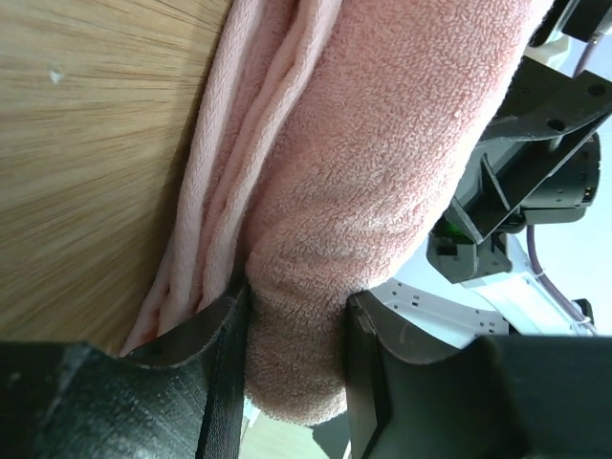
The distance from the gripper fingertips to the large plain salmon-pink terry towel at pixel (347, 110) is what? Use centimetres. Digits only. 6.9
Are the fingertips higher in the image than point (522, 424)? yes
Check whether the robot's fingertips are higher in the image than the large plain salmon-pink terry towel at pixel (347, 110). no
